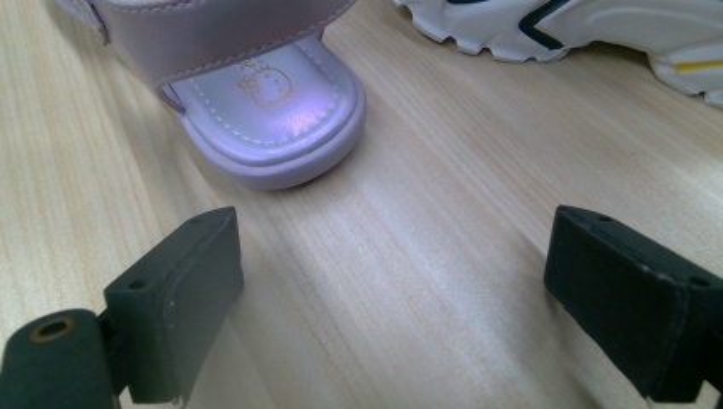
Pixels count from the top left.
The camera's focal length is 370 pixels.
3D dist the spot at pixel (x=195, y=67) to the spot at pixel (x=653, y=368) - 10.4 centimeters
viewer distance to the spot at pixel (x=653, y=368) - 6.0 centimeters
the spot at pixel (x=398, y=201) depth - 11.3 centimeters
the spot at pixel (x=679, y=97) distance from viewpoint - 13.1 centimeters
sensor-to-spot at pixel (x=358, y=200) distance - 11.3 centimeters
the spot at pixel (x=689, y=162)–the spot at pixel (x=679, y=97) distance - 2.9 centimeters
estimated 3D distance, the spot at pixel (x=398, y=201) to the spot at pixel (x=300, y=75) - 5.0 centimeters
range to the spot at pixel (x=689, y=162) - 11.8 centimeters
